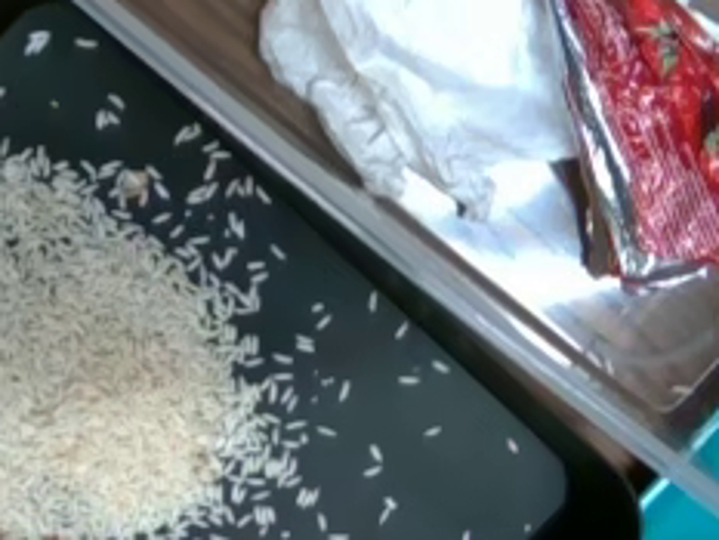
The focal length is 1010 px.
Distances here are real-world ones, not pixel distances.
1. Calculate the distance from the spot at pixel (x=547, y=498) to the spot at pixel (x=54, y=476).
about 16.9 cm
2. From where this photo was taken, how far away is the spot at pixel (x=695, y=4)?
about 34.4 cm
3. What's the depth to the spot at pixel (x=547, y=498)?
about 35.3 cm
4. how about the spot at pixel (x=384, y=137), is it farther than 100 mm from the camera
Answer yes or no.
yes
